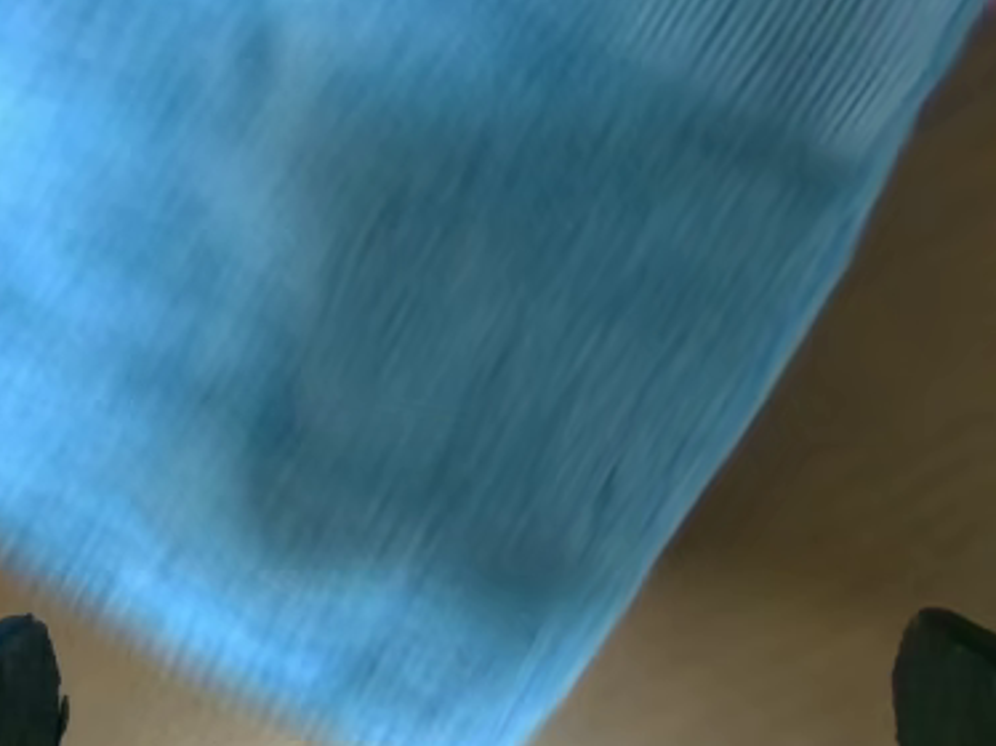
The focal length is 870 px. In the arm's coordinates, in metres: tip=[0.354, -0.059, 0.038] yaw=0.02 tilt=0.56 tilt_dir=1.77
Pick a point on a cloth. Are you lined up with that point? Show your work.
Cloth: pixel (291, 219)
Going straight down, the gripper lands at: (489, 621)
Gap right in the picture ≈ -0.031 m
Gap up in the picture ≈ 0.062 m
Picture right, in the arm's axes = (cos(yaw), sin(yaw)) = (cos(0.02), sin(0.02)) = (1.000, 0.020)
Picture up, in the arm's axes = (-sin(yaw), cos(yaw)) = (-0.020, 1.000)
Move = gap right × picture right + gap up × picture up = -0.031 × (1.000, 0.020) + 0.062 × (-0.020, 1.000) = (-0.032, 0.061) m
New position = tip + move = (0.354, -0.059) + (-0.032, 0.061) = (0.322, 0.002) m
Length of the move = √((-0.032)² + 0.061²) = 0.069 m
Lined up (within 0.02 m)? 0.069 ≥ 0.02, so no
